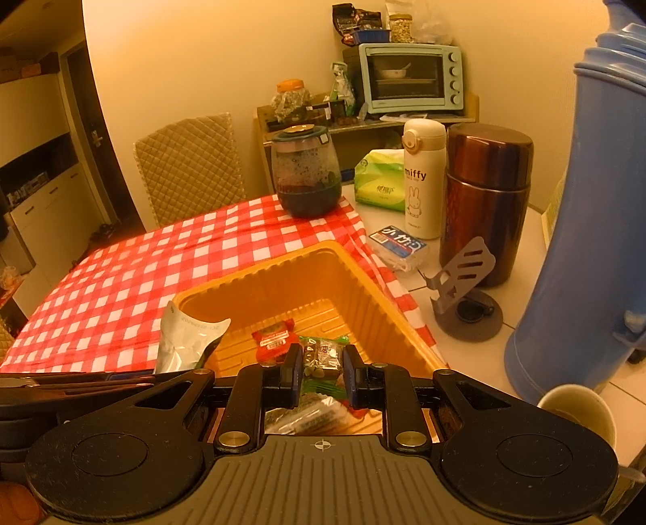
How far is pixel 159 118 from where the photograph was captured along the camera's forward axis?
110.4 cm

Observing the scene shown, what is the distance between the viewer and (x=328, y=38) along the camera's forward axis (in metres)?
1.043

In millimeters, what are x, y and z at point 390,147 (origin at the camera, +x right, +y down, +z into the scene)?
(289, -558, 1170)

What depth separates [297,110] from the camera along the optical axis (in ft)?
3.449

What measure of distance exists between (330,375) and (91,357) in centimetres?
42.7

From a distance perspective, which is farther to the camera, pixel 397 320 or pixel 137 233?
pixel 137 233

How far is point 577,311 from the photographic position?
0.165 meters

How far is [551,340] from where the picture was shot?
19.8 cm

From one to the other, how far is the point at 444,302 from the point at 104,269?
662 millimetres

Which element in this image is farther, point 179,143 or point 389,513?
point 179,143

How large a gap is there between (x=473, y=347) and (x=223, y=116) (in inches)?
45.45

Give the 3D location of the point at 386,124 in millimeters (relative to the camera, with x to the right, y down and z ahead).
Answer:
(241, -572, 994)

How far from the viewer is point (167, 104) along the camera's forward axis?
107.8 cm

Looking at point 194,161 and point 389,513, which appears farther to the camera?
point 194,161

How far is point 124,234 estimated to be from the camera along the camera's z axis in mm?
2520

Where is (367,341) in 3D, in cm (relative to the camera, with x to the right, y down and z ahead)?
(4.7, 6.4, 30.6)

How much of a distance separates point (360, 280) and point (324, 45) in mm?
1295

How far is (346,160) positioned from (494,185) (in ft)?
3.989

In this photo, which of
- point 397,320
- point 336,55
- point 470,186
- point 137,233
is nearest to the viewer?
point 397,320

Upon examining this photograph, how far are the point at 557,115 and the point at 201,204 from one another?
1.363 m

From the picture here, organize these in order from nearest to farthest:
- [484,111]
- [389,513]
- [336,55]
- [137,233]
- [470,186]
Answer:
[389,513]
[470,186]
[484,111]
[336,55]
[137,233]

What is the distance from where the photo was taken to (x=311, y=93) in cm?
118.3

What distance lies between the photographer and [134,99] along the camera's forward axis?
1.016 meters
